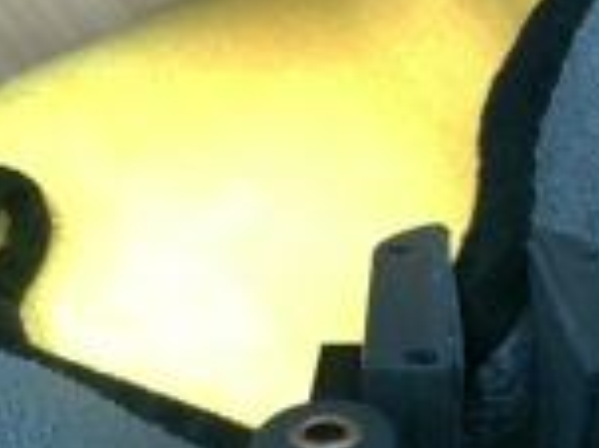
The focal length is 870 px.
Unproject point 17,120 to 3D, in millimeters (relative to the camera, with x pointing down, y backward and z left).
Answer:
(-22, -197, 60)

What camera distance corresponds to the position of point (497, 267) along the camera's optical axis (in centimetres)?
11.5

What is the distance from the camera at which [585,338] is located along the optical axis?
7.9 cm

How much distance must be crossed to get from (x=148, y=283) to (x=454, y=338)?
0.10m

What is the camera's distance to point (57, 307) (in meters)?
0.17

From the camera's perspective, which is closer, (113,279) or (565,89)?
(565,89)

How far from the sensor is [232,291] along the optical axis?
172 mm

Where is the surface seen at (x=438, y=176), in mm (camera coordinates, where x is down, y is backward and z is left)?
(-10, -188, -31)

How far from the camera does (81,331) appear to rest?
0.17 m

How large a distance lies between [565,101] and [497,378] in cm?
5.9

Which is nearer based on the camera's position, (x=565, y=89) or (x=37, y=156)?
(x=565, y=89)

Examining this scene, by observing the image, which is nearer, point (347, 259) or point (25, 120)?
point (347, 259)

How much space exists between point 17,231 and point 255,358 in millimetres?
54

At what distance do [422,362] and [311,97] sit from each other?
12.8cm

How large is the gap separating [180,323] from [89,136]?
0.167 ft

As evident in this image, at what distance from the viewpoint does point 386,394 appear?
0.08 meters

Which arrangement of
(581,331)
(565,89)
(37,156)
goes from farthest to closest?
1. (37,156)
2. (565,89)
3. (581,331)

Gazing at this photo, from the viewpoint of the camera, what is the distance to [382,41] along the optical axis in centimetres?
21.1

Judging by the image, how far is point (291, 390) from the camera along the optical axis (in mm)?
158

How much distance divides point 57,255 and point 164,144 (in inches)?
1.33

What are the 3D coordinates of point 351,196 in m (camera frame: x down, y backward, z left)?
(-0.006, -0.186, -0.012)

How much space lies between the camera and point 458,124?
0.643 ft

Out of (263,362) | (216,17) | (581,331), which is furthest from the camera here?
(216,17)
